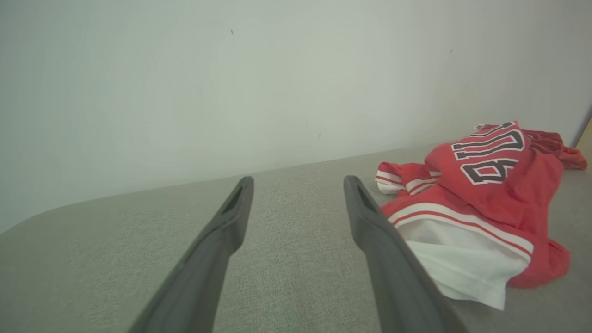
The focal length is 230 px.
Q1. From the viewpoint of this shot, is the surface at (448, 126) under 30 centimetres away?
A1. Nope.

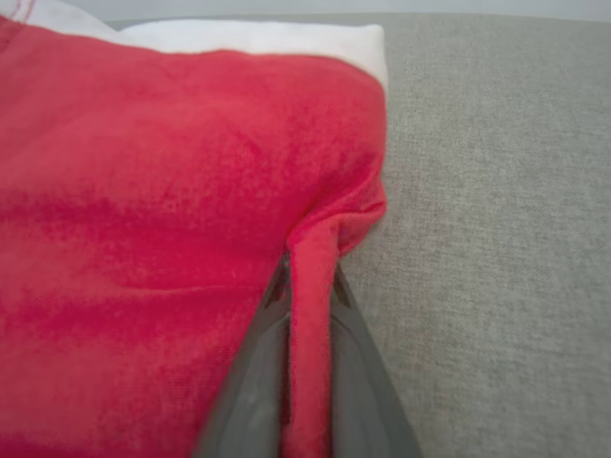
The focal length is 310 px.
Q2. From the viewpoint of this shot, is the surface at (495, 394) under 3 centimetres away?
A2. Nope.

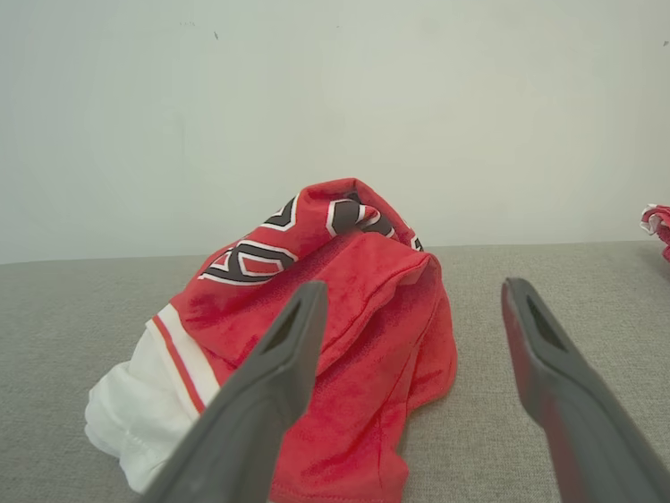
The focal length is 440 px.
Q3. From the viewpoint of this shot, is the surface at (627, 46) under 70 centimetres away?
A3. Yep.

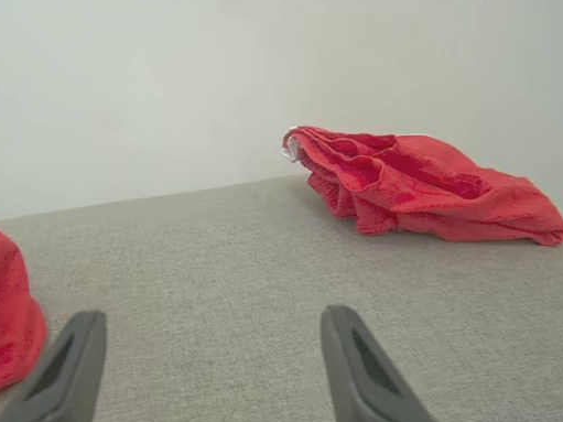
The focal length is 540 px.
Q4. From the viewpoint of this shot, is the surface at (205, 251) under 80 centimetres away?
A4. Yep.

